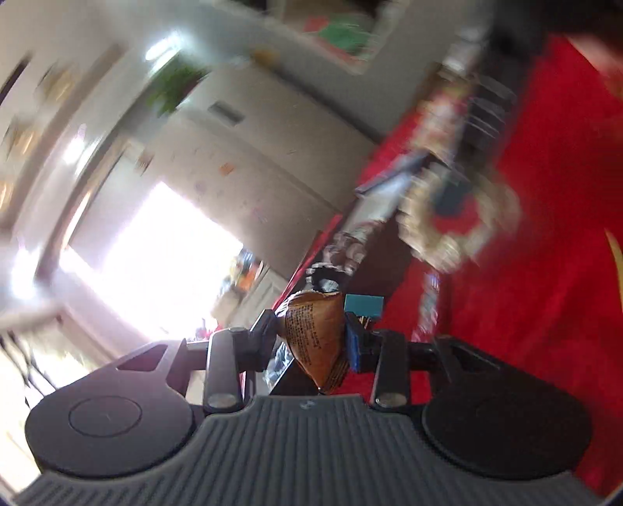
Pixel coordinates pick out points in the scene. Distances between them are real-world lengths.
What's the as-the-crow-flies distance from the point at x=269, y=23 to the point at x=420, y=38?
81.5 cm.

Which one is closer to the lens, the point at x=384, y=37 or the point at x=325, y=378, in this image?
The point at x=325, y=378.

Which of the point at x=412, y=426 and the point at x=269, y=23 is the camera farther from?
The point at x=269, y=23.

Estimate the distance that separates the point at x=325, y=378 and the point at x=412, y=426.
8.4 cm.

